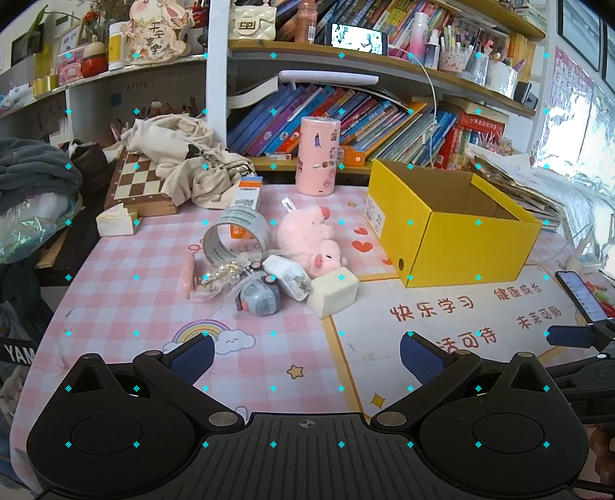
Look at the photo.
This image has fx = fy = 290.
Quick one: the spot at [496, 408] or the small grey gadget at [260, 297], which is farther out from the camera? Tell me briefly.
Probably the small grey gadget at [260, 297].
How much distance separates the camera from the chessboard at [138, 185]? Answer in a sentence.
The chessboard at [138, 185] sits about 18.4 inches away.
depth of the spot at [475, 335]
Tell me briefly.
12.6 inches from the camera.
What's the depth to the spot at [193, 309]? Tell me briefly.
Roughly 12.7 inches from the viewpoint.
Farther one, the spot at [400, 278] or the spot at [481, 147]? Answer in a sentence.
It would be the spot at [481, 147].
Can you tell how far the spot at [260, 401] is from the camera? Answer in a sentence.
It's about 9.4 inches away.
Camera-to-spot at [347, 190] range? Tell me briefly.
Approximately 25.7 inches.
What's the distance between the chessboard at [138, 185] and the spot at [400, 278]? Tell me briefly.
19.5 inches
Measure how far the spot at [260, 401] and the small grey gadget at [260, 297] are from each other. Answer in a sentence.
My estimate is 4.4 inches.
